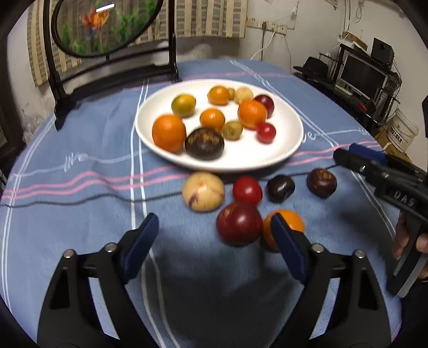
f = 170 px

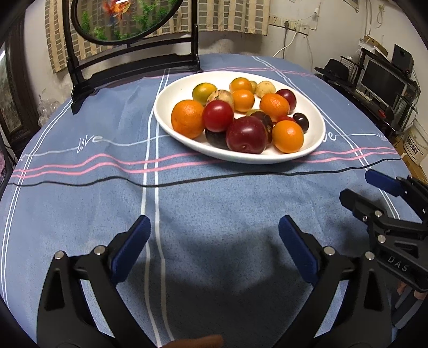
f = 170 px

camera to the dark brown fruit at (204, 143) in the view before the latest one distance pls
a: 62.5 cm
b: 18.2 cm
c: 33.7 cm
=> b
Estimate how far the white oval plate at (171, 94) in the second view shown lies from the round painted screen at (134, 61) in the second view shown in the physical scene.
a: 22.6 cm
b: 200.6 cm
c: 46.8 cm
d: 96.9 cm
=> a
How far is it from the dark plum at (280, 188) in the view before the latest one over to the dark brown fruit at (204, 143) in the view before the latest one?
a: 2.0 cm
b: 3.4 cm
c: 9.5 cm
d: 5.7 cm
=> c
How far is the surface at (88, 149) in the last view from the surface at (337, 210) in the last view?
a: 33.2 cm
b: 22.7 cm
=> a
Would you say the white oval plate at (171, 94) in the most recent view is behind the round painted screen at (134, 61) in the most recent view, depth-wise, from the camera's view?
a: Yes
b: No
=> b
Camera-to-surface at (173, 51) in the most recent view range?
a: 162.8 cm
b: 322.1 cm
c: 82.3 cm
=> c
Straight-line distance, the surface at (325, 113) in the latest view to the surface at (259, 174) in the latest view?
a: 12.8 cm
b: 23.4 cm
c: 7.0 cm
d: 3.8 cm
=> b
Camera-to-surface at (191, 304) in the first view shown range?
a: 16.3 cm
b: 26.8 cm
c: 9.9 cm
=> c
